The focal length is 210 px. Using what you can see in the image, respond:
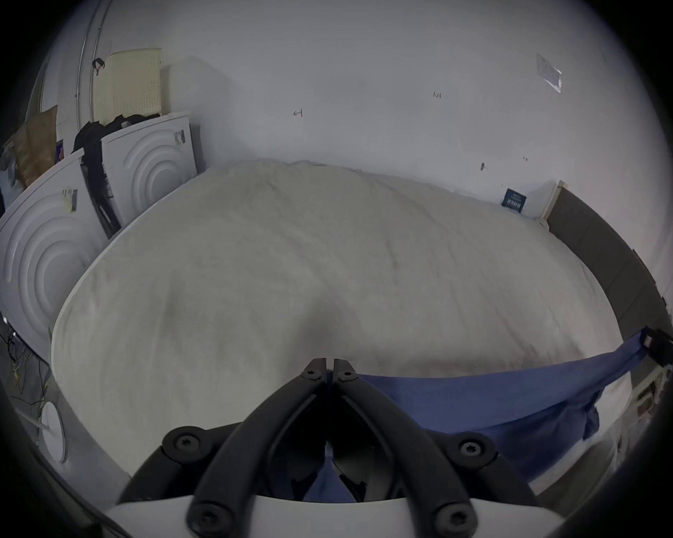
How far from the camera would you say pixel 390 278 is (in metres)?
0.369

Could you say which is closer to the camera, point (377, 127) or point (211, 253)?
point (211, 253)

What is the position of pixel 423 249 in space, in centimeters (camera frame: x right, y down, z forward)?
(20.3, -4.6, 45.2)

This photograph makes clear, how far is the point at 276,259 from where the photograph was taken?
375 millimetres

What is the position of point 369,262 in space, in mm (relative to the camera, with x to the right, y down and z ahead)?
(63, -12, 395)

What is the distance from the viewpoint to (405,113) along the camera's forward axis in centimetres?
74.8

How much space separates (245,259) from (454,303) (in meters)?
0.403

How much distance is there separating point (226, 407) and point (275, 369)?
0.081 meters

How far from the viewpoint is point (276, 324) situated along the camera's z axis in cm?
28.1

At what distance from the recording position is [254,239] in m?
0.411

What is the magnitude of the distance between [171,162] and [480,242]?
133.9 cm

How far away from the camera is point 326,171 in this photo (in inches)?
32.00

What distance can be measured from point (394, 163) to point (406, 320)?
2.921ft

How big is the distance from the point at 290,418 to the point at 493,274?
1.790 feet

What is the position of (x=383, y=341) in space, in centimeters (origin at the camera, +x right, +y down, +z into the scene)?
(6.8, 10.3, 27.8)

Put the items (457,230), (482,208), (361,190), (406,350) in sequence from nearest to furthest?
(406,350) → (457,230) → (361,190) → (482,208)

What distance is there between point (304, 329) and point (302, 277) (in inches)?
3.94

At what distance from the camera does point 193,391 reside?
191mm

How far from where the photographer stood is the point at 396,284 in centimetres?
36.2

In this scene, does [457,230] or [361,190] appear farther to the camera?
[361,190]

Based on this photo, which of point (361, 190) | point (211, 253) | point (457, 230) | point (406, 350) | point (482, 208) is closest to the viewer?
point (406, 350)

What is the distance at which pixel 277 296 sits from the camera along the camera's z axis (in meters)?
0.317

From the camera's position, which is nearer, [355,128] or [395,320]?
[395,320]
